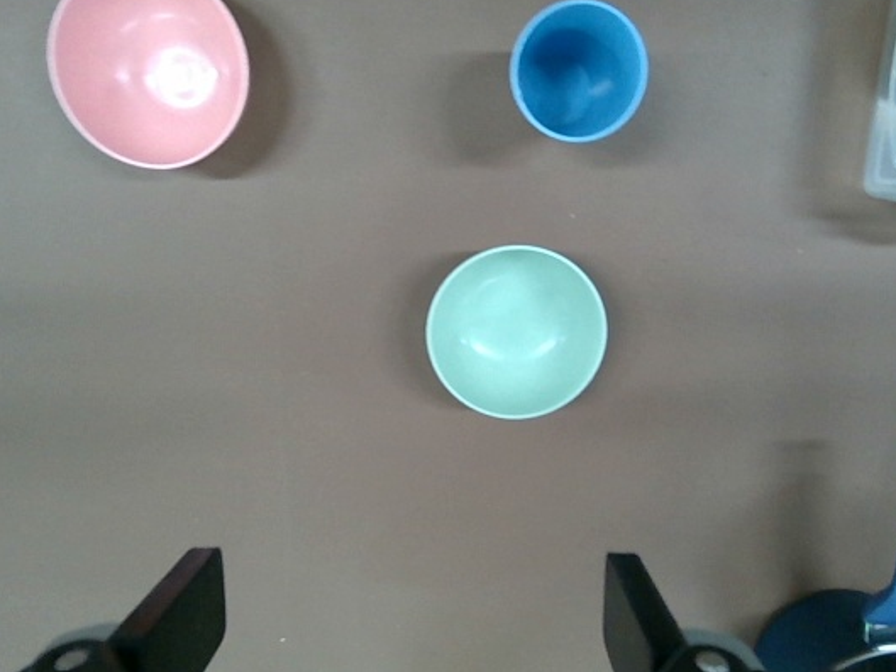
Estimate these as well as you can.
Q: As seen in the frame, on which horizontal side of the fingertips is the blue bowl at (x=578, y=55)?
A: right
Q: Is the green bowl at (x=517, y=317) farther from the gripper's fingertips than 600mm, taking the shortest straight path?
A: No
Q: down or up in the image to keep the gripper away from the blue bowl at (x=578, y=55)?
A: down
